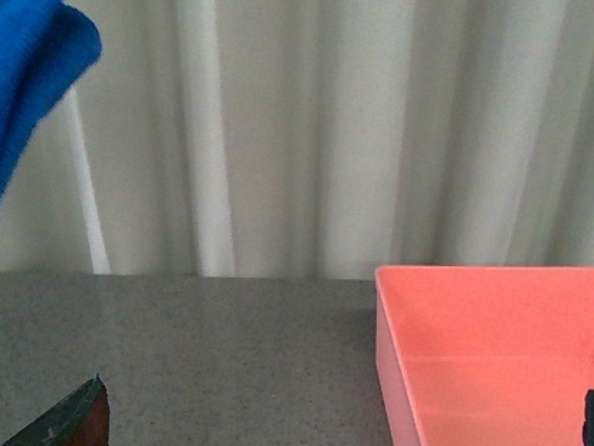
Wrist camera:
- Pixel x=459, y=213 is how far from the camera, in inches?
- 27.7 in
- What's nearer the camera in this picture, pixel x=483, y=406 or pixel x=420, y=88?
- pixel x=483, y=406
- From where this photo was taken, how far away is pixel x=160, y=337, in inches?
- 24.0 in
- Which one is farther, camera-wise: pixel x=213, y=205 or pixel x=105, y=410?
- pixel x=213, y=205
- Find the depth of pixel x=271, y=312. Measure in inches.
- 25.8 in
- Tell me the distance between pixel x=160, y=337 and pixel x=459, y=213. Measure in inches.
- 15.1 in
